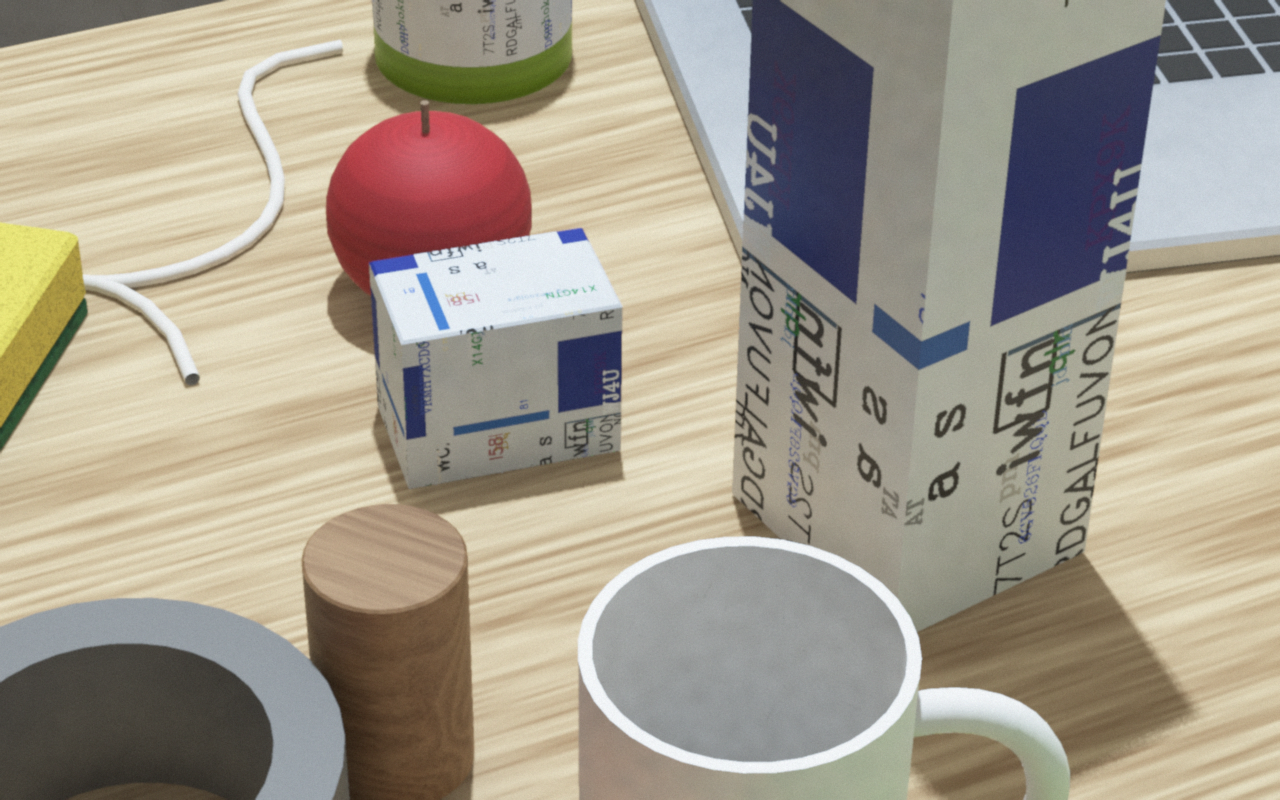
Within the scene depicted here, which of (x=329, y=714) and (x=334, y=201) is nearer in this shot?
(x=329, y=714)

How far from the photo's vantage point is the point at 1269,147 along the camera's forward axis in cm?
91.8

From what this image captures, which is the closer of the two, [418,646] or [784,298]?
[418,646]

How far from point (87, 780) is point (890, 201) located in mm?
247

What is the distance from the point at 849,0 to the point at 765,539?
129 millimetres

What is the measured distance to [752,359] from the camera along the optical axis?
75.5 cm

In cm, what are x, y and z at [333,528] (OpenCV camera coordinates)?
(-7.5, 3.1, 67.5)

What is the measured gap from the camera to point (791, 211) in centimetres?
71.2

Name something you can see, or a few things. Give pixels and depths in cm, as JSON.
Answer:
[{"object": "box", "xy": [497, 356], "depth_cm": 77.2}]

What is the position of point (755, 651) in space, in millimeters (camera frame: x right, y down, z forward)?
(27, 60, 660)

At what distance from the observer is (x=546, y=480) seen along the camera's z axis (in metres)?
0.797

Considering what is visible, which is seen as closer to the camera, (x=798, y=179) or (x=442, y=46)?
(x=798, y=179)

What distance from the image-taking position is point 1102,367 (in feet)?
2.400

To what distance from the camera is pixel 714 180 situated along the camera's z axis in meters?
0.907

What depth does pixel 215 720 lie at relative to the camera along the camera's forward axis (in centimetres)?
68.0

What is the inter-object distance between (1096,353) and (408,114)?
237mm

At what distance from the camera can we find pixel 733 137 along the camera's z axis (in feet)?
3.015

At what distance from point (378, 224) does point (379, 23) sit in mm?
156
